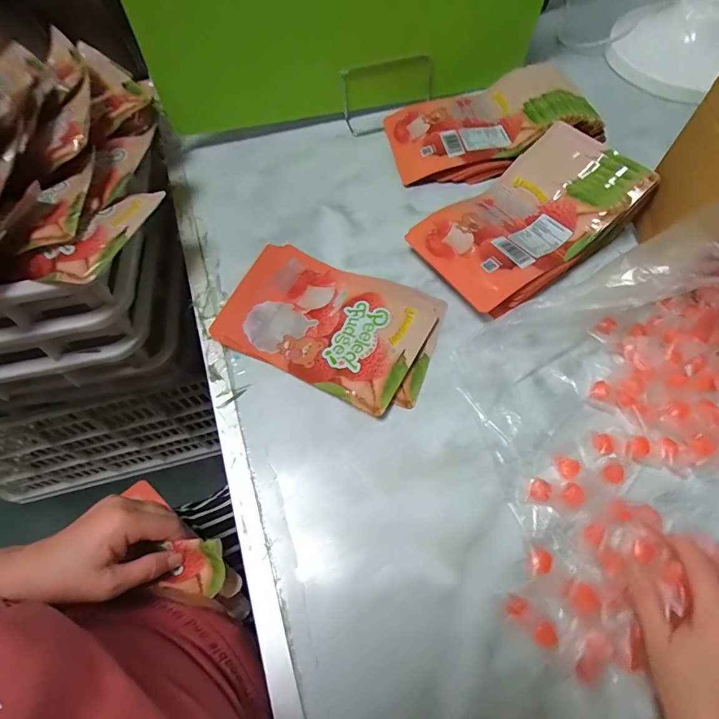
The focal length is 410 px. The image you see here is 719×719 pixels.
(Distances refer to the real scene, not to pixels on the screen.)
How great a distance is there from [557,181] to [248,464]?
0.524 m

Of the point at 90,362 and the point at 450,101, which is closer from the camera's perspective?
the point at 90,362

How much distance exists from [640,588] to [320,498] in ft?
0.952

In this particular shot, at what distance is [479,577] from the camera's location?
0.382 metres

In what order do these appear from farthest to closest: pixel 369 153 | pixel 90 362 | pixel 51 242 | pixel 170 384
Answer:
pixel 170 384, pixel 369 153, pixel 90 362, pixel 51 242

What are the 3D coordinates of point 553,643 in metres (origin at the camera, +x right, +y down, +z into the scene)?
(0.165, 0.242, 0.352)

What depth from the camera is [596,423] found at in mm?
450

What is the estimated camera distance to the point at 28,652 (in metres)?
0.237

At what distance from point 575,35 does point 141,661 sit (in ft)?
3.741

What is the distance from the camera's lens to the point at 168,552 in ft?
1.260

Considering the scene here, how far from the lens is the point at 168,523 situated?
37.5 cm

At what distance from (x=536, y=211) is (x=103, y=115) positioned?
0.580m

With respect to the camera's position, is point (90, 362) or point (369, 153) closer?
point (90, 362)

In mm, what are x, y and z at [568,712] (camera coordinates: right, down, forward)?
(169, 286, 336)

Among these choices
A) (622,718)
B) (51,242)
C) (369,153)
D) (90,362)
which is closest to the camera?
(622,718)

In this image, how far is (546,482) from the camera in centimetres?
41.4

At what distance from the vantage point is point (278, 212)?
24.61 inches

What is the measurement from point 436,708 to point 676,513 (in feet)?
0.956

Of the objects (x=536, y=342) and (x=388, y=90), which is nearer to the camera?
(x=536, y=342)

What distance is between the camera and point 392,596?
1.261 ft

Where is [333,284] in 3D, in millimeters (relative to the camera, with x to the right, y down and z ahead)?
(-34, -97, 539)

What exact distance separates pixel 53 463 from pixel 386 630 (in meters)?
0.915

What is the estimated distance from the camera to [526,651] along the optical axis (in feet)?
1.162
